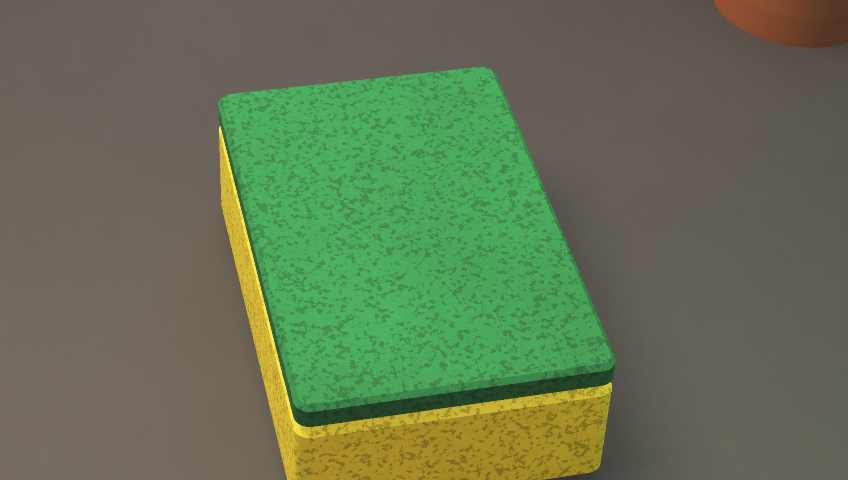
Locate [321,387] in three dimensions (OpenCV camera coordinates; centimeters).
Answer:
(-1.9, 2.7, 37.3)

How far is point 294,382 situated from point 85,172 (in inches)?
4.44

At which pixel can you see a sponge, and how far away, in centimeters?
(410, 283), 39.5 centimeters

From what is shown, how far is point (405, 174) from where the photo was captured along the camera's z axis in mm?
419

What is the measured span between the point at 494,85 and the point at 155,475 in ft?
0.374

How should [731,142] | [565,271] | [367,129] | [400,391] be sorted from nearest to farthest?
[400,391] → [565,271] → [367,129] → [731,142]

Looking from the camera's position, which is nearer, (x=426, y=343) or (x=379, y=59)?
(x=426, y=343)

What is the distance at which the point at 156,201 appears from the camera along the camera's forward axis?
0.458 meters

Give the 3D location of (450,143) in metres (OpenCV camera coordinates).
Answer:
(0.006, -0.020, 0.427)

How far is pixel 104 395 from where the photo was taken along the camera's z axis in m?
0.413

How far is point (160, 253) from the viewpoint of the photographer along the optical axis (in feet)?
1.459

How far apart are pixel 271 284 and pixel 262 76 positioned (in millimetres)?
112

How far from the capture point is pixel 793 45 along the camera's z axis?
511 millimetres

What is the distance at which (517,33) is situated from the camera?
51.1 centimetres

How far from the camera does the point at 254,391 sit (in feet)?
1.362

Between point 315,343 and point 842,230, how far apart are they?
0.141 metres

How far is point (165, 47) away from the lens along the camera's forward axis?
50.0 centimetres

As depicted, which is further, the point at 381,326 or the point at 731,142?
the point at 731,142
